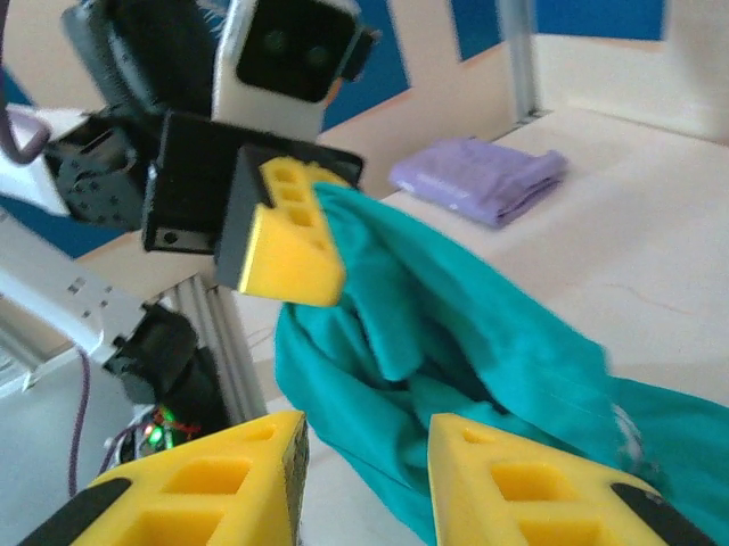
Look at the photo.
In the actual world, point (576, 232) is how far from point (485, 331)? About 491 mm
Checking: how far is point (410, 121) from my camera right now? About 828 mm
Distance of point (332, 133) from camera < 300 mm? No
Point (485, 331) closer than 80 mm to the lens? No
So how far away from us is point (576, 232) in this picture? About 571 mm
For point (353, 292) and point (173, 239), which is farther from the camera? Point (173, 239)
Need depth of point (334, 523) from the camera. About 392 mm
